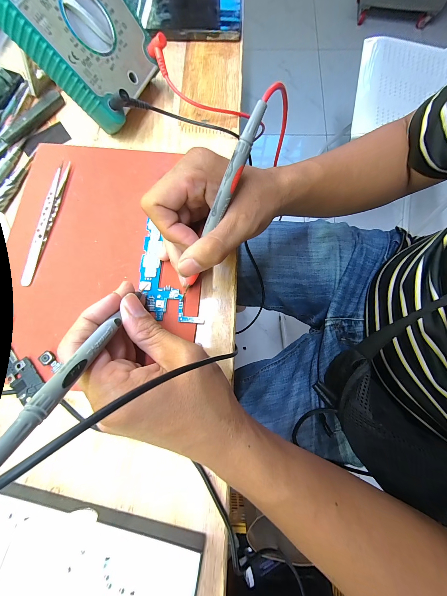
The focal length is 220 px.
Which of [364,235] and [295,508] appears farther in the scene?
[364,235]

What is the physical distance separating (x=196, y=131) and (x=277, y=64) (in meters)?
1.60

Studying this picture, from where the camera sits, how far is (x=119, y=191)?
233 mm

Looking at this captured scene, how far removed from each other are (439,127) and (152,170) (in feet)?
0.96

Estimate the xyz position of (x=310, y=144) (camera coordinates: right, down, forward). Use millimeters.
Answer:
(431, -763, 1115)

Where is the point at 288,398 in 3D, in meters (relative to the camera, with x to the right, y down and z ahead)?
(0.106, 0.164, 0.365)

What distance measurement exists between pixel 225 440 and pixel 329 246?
31.6 centimetres

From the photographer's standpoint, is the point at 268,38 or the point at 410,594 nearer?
the point at 410,594

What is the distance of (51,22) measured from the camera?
18.4 centimetres

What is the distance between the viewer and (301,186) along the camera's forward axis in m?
0.20

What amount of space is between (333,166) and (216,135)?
13.4cm

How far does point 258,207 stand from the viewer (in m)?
0.17

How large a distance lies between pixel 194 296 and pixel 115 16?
279 millimetres

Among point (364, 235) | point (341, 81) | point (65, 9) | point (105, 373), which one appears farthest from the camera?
point (341, 81)

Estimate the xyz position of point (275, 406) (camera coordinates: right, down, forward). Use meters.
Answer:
(0.086, 0.179, 0.369)

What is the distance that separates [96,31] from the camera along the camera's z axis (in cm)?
20.6

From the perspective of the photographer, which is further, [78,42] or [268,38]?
[268,38]

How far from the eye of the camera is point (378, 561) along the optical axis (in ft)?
0.47

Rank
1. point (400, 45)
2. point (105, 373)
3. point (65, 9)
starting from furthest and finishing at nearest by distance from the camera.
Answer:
point (400, 45)
point (65, 9)
point (105, 373)

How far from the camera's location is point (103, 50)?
212mm

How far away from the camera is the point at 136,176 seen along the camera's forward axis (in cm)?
23.6

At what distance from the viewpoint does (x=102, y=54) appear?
0.21 metres

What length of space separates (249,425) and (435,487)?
0.23 metres
